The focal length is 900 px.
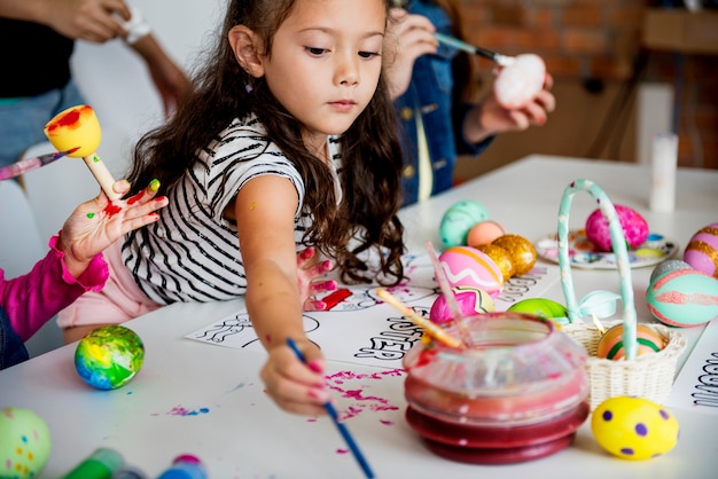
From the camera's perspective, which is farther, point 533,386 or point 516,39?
point 516,39

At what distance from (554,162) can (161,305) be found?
3.48ft

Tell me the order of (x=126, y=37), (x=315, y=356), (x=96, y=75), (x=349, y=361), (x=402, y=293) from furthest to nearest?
1. (x=96, y=75)
2. (x=126, y=37)
3. (x=402, y=293)
4. (x=349, y=361)
5. (x=315, y=356)

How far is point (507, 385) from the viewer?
750 mm

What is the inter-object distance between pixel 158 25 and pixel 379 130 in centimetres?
186

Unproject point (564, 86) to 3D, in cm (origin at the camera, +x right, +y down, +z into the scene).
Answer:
(84, -62, 365)

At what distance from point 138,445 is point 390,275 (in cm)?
59

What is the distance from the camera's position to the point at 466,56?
2.16 m

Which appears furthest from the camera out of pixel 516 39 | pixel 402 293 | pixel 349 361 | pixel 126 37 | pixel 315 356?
pixel 516 39

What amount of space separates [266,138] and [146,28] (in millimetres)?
1095

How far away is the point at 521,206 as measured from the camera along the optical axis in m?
1.71

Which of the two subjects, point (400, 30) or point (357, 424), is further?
point (400, 30)

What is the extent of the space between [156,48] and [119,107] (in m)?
0.74

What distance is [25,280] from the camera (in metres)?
1.22

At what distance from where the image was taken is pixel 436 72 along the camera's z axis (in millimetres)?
2102

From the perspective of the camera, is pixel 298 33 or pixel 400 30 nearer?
pixel 298 33

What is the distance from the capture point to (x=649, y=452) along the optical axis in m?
0.78

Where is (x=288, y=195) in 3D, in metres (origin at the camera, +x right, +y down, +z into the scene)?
(-0.08, -0.05, 1.06)

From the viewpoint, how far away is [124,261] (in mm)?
1405

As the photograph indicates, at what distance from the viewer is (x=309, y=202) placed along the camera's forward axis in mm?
1208

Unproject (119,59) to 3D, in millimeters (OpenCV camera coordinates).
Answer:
(-765, -578, 2873)

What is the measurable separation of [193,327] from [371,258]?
377 mm

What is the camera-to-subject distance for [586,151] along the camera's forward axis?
145 inches
